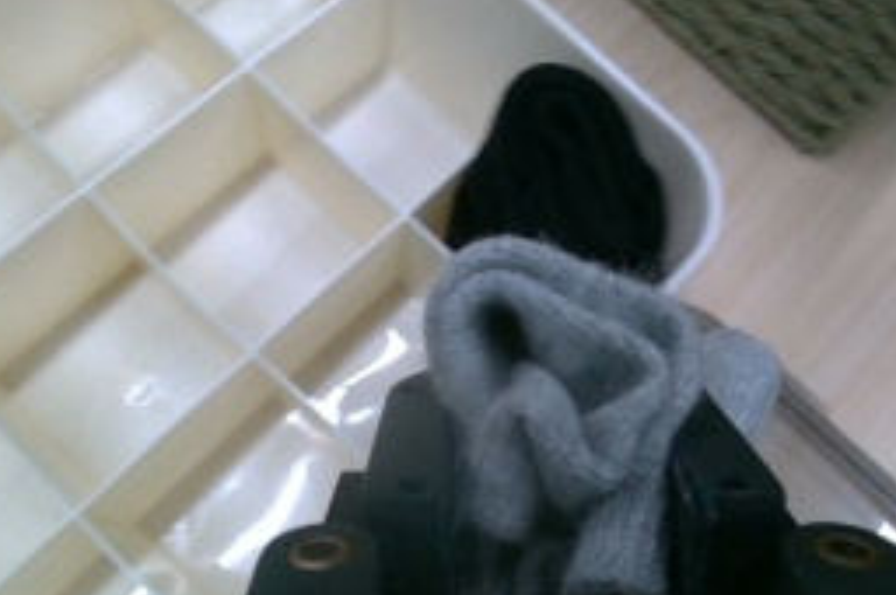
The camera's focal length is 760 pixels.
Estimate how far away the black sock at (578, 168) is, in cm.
20.1
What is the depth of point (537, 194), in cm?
18.9
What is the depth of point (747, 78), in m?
0.29
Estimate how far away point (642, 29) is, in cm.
29.8
